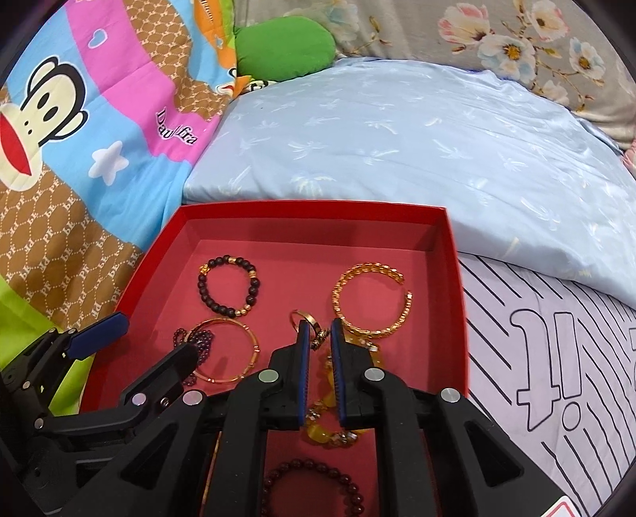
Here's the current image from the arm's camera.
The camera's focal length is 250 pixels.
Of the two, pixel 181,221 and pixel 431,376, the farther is pixel 181,221.
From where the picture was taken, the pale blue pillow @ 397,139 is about 24.7 cm away.
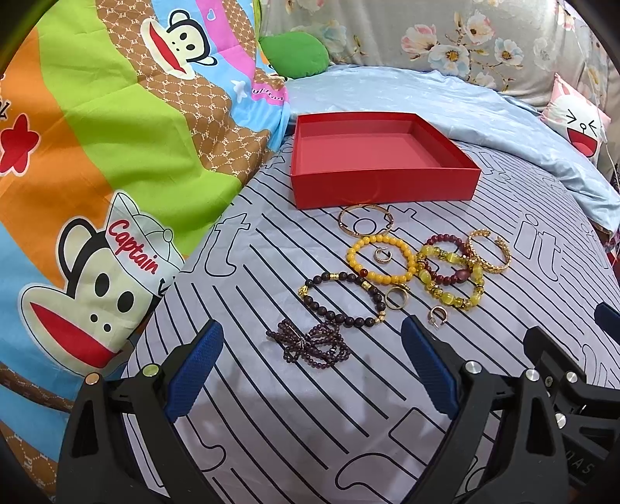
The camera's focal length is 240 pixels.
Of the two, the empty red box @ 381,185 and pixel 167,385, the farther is the empty red box @ 381,185.
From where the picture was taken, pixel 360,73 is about 81.0 cm away.
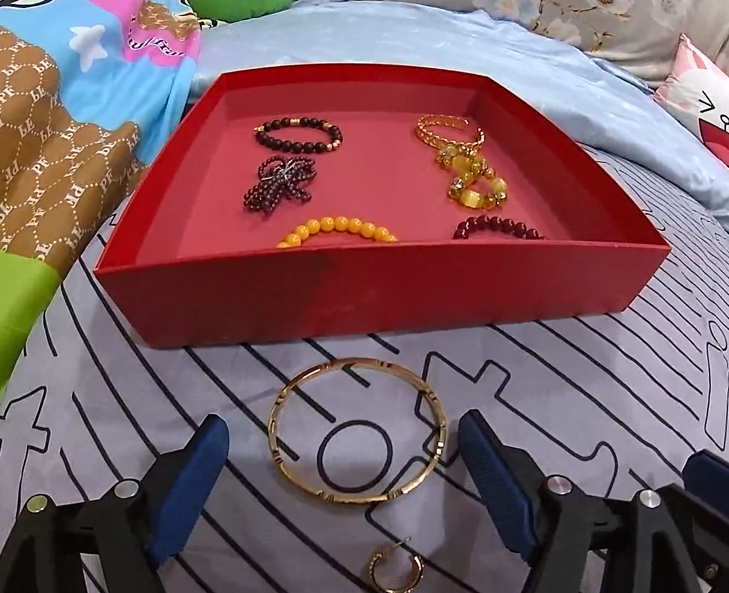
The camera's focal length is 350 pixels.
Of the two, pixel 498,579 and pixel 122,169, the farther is pixel 122,169.
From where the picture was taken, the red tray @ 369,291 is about 11.7 cm away.
